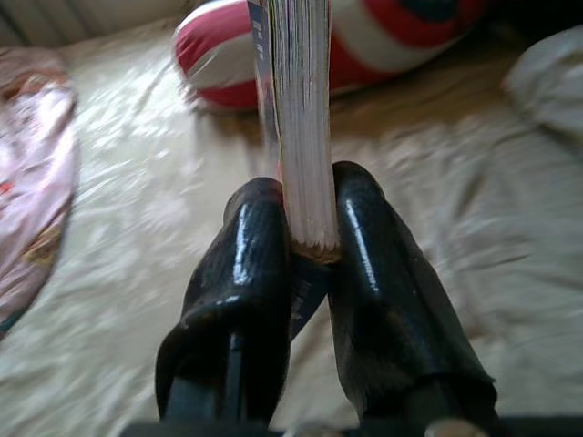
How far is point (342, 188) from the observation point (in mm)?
73

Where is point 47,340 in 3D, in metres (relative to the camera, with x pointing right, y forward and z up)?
(-0.315, 0.476, -0.163)

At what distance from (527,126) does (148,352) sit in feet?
2.100

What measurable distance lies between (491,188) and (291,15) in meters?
0.531

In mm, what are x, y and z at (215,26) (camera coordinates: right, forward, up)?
(-130, 636, 327)

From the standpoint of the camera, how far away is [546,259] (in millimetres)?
423

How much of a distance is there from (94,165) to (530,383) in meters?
0.768

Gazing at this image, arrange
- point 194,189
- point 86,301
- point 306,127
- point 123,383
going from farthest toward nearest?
1. point 194,189
2. point 86,301
3. point 123,383
4. point 306,127

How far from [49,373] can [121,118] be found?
1.854 ft

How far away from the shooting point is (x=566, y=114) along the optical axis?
515 mm

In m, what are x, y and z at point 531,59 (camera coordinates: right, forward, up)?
(0.377, 0.569, 0.243)

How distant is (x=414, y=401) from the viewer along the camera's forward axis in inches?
2.59

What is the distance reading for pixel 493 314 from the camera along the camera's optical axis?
39.4 cm

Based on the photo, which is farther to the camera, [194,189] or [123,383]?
[194,189]

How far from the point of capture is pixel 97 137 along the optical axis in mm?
791

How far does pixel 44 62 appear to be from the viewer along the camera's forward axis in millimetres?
1005

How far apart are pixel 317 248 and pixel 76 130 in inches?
35.53

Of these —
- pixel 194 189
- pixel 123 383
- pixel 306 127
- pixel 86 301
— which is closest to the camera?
pixel 306 127

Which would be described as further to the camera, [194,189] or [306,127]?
[194,189]

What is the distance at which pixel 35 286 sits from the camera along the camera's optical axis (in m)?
0.530

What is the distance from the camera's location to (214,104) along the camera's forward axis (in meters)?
0.722

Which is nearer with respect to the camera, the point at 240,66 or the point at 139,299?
the point at 139,299

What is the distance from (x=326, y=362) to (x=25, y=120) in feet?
2.715
